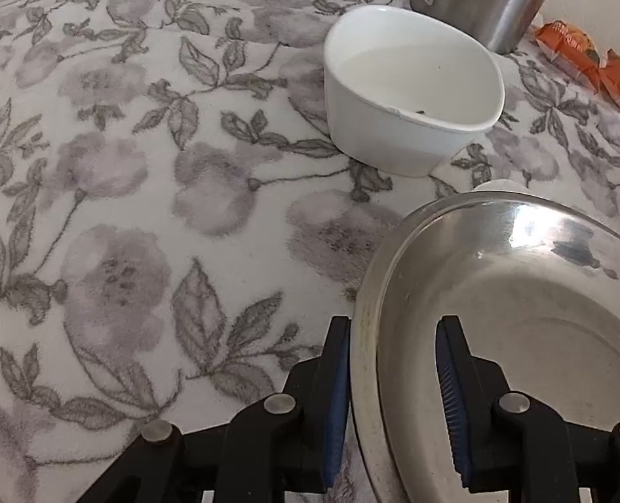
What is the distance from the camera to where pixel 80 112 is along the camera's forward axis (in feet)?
0.773

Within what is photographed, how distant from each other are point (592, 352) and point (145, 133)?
28.1 centimetres

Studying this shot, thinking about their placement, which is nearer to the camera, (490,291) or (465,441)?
(465,441)

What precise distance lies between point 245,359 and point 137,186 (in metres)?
0.115

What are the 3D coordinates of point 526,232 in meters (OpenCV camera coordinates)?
(0.101, -0.008, 0.170)

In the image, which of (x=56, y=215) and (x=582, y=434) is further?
(x=56, y=215)

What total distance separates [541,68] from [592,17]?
20.8 cm

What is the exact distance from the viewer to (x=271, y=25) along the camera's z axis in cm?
28.2

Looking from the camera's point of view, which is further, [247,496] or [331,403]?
[331,403]

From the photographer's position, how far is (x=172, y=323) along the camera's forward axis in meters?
0.186

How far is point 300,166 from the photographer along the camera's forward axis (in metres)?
0.236

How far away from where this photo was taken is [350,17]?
218 millimetres

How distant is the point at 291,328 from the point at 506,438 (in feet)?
0.436

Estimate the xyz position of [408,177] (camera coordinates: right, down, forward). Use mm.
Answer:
(61, -46, 244)

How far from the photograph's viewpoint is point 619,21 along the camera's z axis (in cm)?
36.7

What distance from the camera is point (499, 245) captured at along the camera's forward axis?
0.166 metres

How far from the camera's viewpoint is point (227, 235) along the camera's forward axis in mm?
210

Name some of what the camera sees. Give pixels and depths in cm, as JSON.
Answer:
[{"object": "small white bowl", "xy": [411, 96], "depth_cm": 27.7}, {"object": "counter", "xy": [85, 181], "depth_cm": 21.3}, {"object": "steel plate", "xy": [557, 352], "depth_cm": 15.3}]
